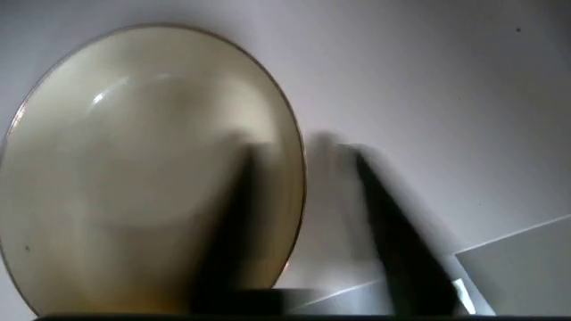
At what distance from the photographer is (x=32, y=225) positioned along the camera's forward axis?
147 mm

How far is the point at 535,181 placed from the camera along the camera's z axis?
13.9 cm

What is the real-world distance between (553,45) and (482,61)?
30mm

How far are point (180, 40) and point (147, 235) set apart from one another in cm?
10.6

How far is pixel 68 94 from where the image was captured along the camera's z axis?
6.10 inches

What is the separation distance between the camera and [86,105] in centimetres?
15.9

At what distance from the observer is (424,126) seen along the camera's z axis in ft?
0.500

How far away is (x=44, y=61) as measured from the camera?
19.7 centimetres

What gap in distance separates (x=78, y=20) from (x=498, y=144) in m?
0.268

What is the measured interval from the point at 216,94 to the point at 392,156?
0.322ft

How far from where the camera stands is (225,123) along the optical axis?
0.155m

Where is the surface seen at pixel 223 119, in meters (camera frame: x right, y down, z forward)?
(-0.033, -0.021, 0.155)

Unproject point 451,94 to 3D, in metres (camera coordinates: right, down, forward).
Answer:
(0.086, -0.034, 0.152)

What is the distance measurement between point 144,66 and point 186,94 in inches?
1.08

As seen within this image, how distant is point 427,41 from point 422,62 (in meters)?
0.013

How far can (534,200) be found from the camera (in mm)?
138

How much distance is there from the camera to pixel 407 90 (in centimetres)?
15.7

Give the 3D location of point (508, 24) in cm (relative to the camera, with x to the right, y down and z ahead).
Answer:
(11.6, -6.9, 15.1)
